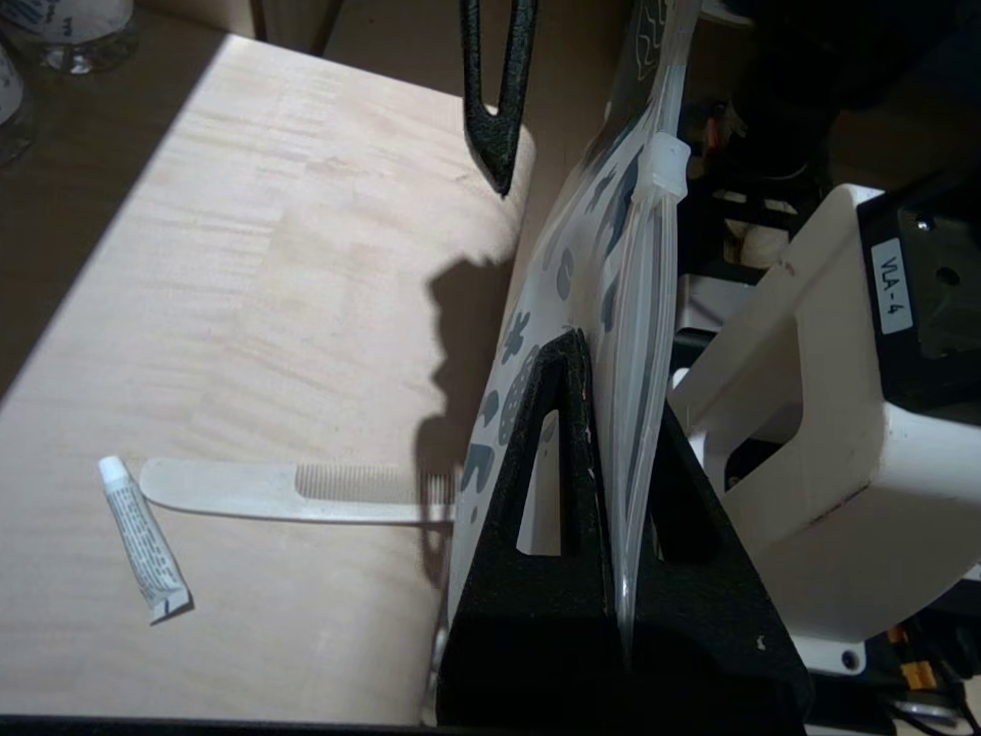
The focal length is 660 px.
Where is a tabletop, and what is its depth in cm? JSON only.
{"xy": [212, 307], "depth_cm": 32.7}
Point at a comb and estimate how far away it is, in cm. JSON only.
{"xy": [283, 494], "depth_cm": 29.0}
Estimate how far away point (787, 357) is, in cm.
33.2
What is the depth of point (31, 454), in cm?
27.8
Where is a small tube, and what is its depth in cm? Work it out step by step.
Position in the image: (143, 541)
Edge pixels: (117, 457), (173, 616)
Apparent size = √((173 - 117)² + (616 - 457)²) = 169 px
Physical size ≈ 7.1 cm
Depth = focal length × physical size / apparent size = 660 × 7.1 / 169 = 27.7 cm
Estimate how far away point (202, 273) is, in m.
0.335
